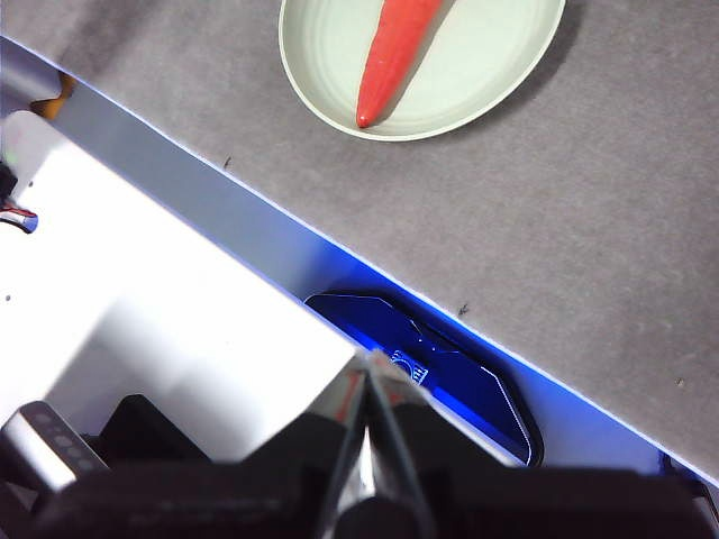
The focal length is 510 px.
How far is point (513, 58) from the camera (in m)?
0.33
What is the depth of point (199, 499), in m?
0.05
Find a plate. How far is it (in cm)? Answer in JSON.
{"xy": [488, 44], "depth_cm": 34.8}
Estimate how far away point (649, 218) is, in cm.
30.2
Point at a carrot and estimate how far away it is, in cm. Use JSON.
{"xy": [406, 19], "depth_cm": 35.1}
